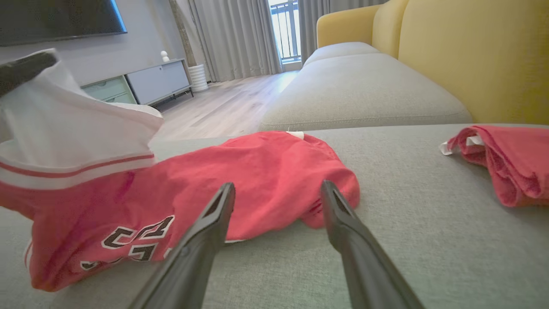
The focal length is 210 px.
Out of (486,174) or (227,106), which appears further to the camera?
(227,106)

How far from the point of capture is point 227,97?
8.538 feet

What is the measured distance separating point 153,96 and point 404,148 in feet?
8.69

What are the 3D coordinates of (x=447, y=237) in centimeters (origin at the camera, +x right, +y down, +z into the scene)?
(13.9, 5.3, 16.6)

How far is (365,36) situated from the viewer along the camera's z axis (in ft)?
7.23

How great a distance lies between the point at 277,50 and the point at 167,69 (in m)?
1.74

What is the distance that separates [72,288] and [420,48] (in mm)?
1246

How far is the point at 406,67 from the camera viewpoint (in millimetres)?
824

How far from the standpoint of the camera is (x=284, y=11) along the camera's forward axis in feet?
10.32

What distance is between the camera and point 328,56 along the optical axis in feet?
5.00

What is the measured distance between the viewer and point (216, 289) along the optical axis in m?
0.16

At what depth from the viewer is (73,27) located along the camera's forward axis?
1.77 meters

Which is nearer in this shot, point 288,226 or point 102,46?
point 288,226

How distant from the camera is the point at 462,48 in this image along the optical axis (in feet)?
1.83

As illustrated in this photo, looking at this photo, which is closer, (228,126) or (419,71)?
(419,71)

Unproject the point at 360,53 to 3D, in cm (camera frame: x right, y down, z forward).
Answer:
(55.9, -77.5, 137.3)

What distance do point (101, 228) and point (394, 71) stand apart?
0.95m

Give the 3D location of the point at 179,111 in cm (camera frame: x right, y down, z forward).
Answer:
(-107.3, -67.9, 236.4)

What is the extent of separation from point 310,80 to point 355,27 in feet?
6.25

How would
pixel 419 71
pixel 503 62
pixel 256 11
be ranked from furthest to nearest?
pixel 256 11 → pixel 419 71 → pixel 503 62

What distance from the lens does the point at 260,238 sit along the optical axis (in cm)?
19.5

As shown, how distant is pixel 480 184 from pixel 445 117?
35.3 cm

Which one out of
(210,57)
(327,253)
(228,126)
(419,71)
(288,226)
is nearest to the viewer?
(327,253)
